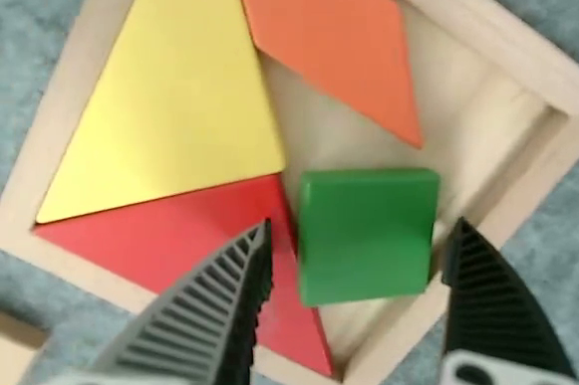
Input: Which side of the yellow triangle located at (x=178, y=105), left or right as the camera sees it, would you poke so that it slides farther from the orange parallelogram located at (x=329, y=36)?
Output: right
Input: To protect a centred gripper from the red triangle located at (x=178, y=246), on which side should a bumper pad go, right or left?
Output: left
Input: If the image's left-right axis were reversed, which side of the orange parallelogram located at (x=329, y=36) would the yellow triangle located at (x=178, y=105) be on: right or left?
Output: right
